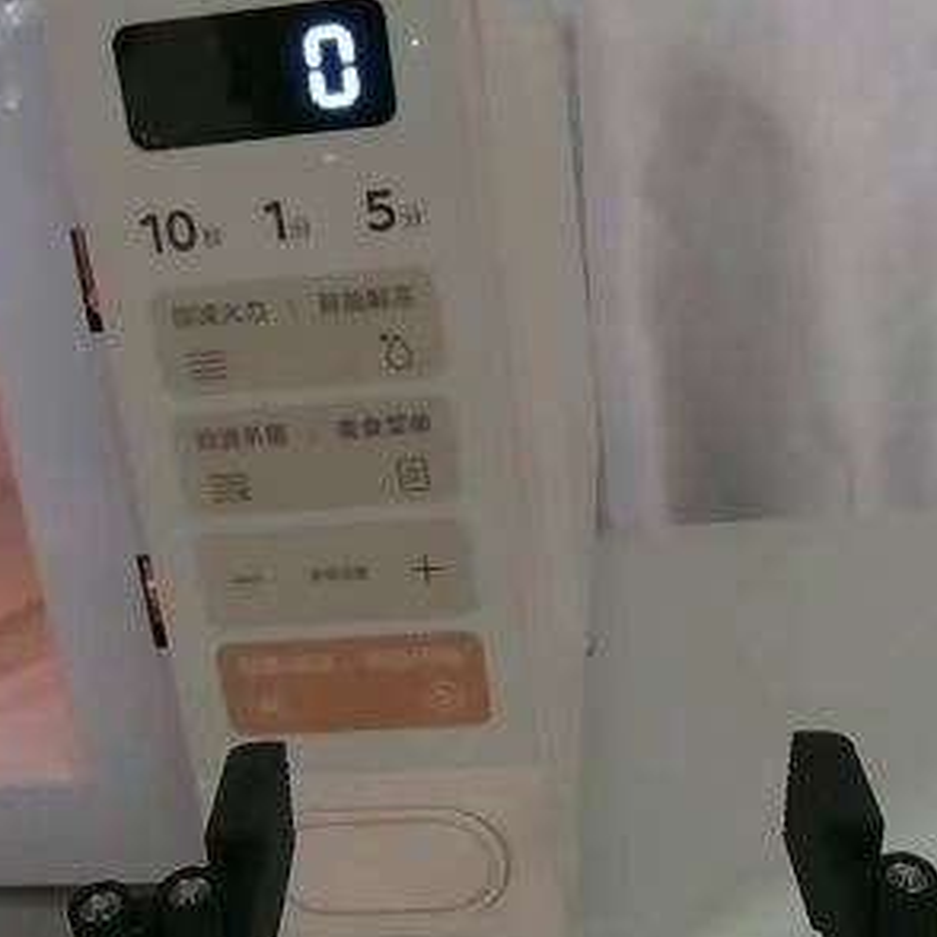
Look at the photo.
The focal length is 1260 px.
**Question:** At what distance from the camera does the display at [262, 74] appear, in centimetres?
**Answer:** In camera coordinates, the display at [262, 74] has a depth of 23.5 centimetres.

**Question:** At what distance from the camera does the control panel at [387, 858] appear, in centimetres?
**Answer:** In camera coordinates, the control panel at [387, 858] has a depth of 28.4 centimetres.

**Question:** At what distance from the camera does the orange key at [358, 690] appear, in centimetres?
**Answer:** In camera coordinates, the orange key at [358, 690] has a depth of 27.1 centimetres.

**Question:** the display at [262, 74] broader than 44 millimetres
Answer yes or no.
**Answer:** No

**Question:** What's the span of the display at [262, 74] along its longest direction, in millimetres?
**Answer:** A ruler laid along the display at [262, 74] would read about 52 millimetres.

